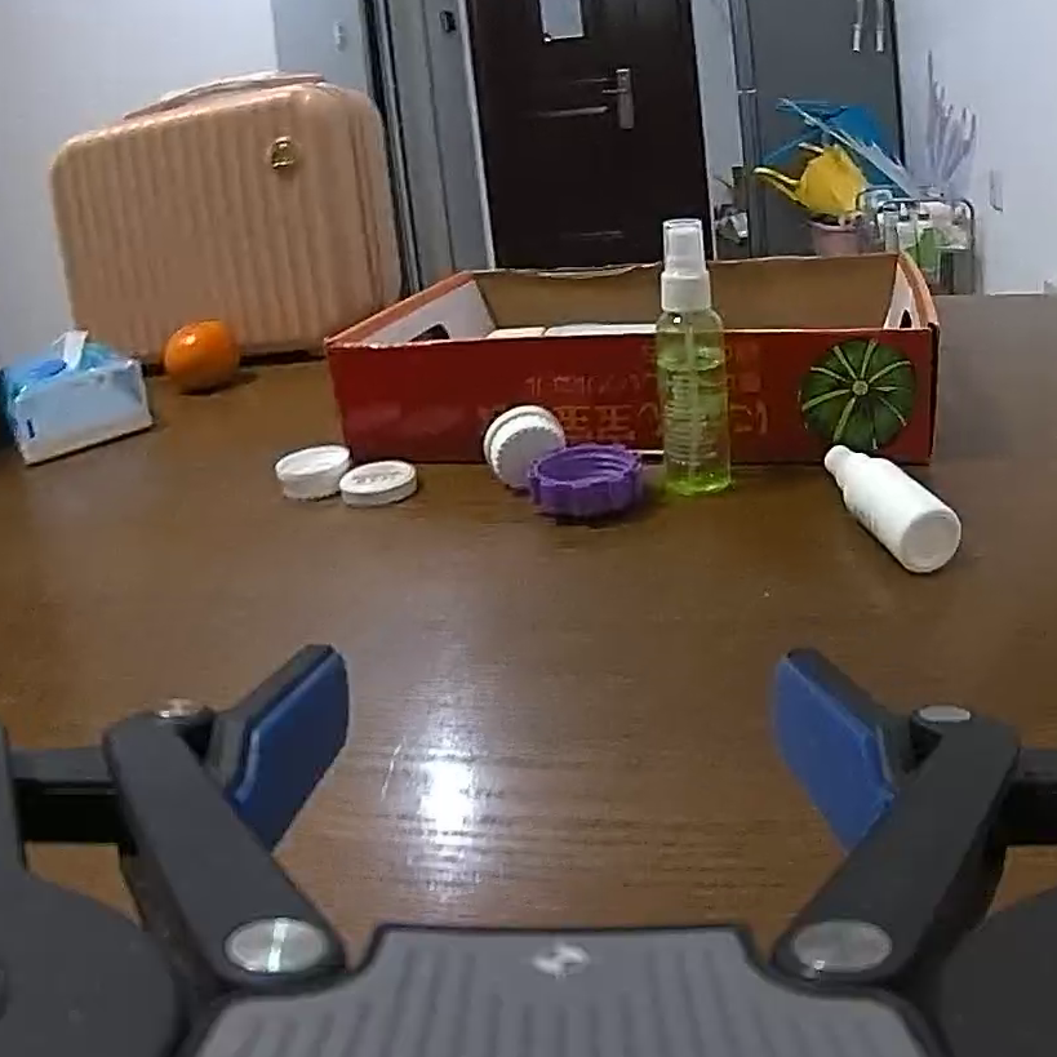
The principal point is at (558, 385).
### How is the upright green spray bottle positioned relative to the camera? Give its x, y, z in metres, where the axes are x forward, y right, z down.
(0.444, 0.060, -0.022)

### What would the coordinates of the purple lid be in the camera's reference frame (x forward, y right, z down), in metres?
(0.443, 0.012, 0.021)

